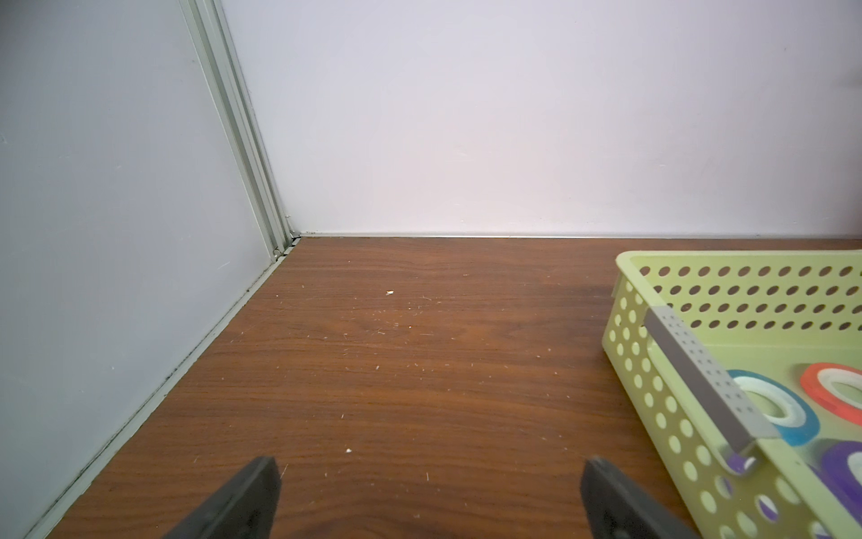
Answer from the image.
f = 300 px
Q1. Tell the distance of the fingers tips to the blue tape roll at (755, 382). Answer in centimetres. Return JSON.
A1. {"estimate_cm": 28.7}

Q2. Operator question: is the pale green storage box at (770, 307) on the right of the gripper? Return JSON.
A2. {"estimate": true}

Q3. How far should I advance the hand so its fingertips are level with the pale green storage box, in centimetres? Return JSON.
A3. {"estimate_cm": 16.0}

